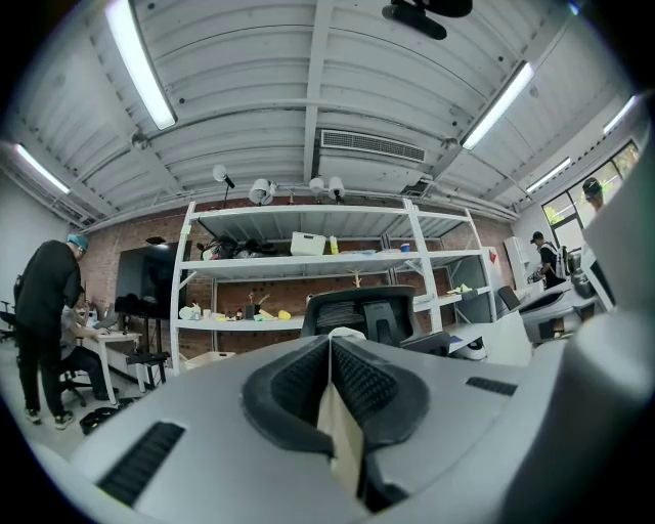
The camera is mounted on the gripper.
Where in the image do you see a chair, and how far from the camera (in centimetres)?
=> (364, 311), 29 cm
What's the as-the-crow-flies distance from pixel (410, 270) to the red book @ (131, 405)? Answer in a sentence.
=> I can't answer that: there isn't a red book in the photo.
